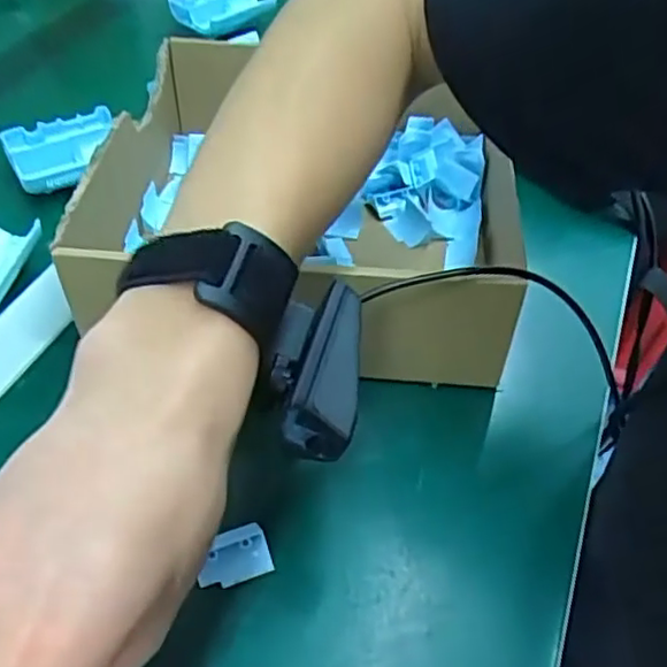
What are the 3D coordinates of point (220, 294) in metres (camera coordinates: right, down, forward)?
(-0.037, -0.011, 0.235)

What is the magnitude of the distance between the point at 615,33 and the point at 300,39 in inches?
4.62

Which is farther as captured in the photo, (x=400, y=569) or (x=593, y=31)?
(x=400, y=569)

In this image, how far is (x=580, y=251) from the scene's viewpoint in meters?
0.476

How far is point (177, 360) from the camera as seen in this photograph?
22.2cm

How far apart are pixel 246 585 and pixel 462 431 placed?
142mm

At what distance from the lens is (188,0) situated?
70.0 cm

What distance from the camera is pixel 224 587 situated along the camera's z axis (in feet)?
0.983

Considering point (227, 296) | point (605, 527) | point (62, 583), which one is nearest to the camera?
point (62, 583)

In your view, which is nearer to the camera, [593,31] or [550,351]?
[593,31]

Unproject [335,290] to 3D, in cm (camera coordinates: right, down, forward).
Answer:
(0.1, -1.6, 29.3)

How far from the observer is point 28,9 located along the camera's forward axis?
80.7cm

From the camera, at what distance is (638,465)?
28.3cm

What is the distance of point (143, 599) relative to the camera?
18.9 cm

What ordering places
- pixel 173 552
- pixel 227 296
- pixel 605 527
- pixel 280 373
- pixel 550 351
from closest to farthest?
1. pixel 173 552
2. pixel 227 296
3. pixel 280 373
4. pixel 605 527
5. pixel 550 351

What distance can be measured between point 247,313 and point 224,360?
2.0cm

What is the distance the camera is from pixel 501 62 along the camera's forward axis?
27.7 centimetres

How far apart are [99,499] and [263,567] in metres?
0.131

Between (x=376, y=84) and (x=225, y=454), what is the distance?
0.575 feet

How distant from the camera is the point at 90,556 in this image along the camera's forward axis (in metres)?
0.183

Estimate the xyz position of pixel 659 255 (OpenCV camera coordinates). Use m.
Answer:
(0.217, -0.049, 0.486)

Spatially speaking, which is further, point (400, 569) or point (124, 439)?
point (400, 569)
